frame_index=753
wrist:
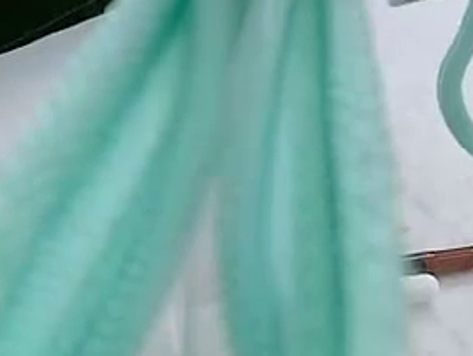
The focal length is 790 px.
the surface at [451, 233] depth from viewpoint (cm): 33.5
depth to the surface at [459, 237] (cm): 33.3
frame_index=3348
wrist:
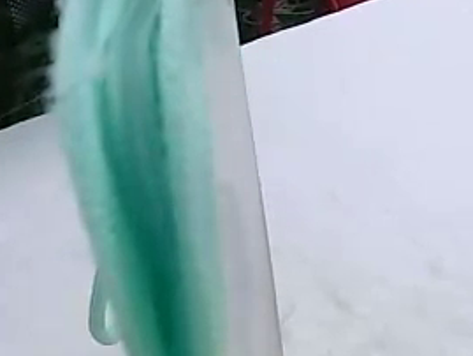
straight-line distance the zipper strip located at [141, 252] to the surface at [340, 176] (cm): 33.7
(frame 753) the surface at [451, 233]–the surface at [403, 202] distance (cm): 2.7
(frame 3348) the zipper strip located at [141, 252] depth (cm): 11.1
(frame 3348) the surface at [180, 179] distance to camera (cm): 10.9
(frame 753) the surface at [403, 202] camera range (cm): 35.3
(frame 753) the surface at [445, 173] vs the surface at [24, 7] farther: surface at [24, 7]
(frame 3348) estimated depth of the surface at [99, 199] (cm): 10.9
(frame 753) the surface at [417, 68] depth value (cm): 42.6
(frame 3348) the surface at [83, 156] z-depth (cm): 10.9
